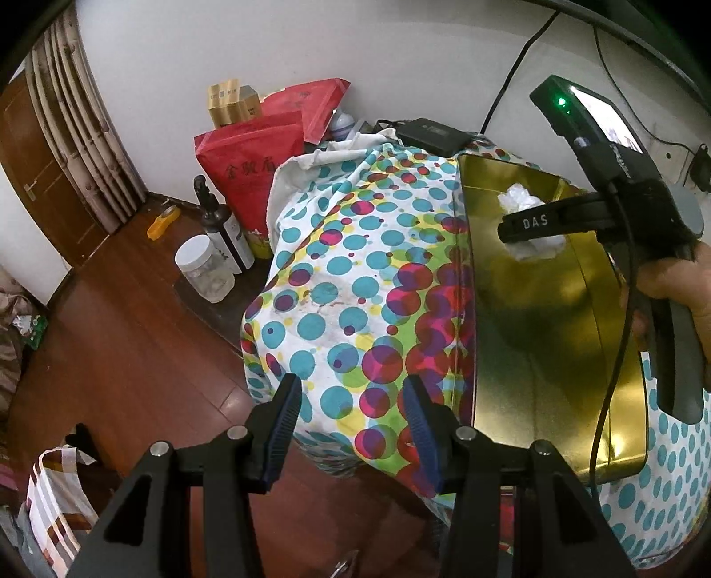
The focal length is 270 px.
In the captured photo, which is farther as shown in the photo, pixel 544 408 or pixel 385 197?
pixel 385 197

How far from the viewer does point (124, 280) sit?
4.233 ft

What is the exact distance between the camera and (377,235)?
283 millimetres

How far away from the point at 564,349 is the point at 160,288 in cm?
156.1

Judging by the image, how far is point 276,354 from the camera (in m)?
0.223

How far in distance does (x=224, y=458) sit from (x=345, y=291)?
0.194 meters

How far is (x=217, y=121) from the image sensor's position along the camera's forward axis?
1.203 feet

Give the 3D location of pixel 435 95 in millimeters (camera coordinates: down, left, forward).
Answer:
(-390, -157, 374)

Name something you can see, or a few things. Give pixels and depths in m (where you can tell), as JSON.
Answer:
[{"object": "dotted tablecloth", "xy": [356, 267], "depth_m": 0.261}, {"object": "dark bottle", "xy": [222, 227], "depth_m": 0.388}, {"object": "jar", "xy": [202, 271], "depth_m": 0.398}, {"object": "crumpled clear plastic bag", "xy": [516, 198]}, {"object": "shallow gold metal tray", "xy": [556, 365], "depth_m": 0.177}]

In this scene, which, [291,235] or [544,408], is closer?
[544,408]

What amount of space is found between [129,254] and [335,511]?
1981 millimetres

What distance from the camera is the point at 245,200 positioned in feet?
1.269

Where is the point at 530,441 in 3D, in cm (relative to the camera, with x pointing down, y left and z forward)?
(9.9, -13.2, 15.1)

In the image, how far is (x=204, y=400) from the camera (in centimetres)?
84.9

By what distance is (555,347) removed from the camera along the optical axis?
18.6 centimetres

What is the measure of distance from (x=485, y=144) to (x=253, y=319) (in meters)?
0.468

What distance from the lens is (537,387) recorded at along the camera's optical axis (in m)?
0.171

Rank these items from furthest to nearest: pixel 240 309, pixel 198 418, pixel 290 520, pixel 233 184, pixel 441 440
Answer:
pixel 198 418, pixel 290 520, pixel 240 309, pixel 233 184, pixel 441 440
